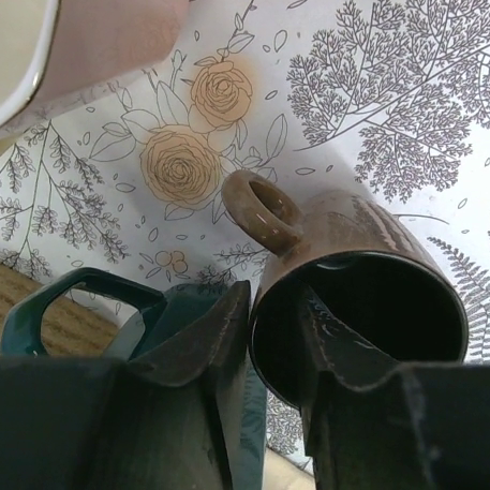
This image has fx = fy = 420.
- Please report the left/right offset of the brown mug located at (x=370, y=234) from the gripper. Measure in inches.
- 1.2 in to the right.
